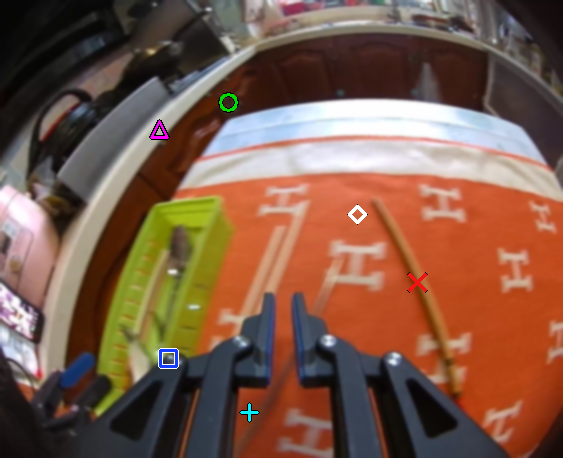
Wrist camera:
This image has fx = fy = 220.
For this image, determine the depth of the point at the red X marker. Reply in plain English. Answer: The depth is 14.8 cm.
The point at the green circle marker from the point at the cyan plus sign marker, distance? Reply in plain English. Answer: About 75.4 cm.
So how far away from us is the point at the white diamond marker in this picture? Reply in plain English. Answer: 19.6 cm from the camera.
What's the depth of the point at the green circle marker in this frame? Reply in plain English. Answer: Depth: 57.7 cm.
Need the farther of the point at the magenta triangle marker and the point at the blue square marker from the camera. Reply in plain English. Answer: Farther: the point at the magenta triangle marker
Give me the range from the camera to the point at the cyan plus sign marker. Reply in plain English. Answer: The camera is 13.6 cm from the point at the cyan plus sign marker.
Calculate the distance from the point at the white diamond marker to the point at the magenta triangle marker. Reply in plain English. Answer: Best guess: 41.7 cm.
